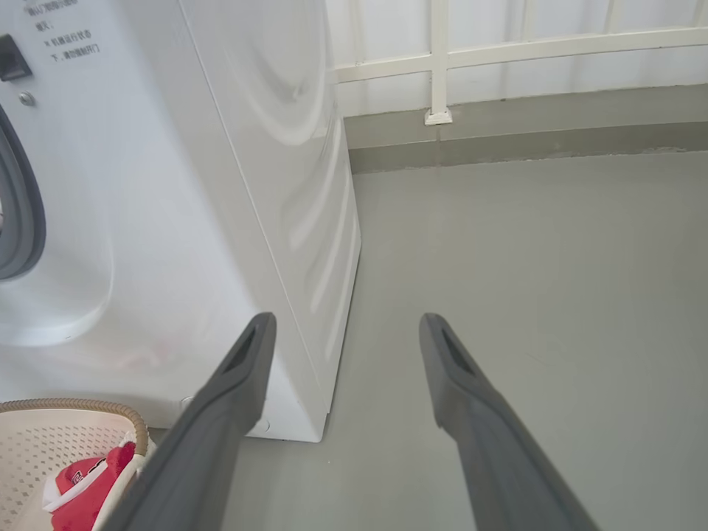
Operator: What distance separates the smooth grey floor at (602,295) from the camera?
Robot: ~21.6 inches
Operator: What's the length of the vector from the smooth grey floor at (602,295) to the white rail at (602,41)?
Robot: ~24.8 inches
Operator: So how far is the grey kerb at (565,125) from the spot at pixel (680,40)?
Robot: ~11.6 inches
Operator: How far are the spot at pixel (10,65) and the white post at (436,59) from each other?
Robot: ~33.0 inches
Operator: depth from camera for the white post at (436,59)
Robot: ~32.8 inches
